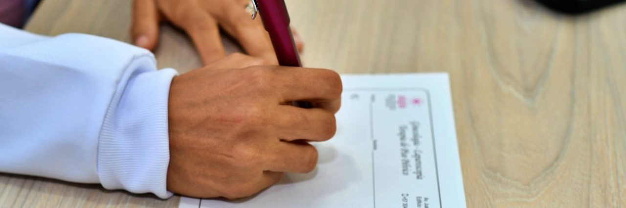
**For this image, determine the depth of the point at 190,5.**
0.669 metres.

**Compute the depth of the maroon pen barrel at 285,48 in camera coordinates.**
0.521 metres.

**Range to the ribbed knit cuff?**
0.529 metres.

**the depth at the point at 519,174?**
0.547 metres.

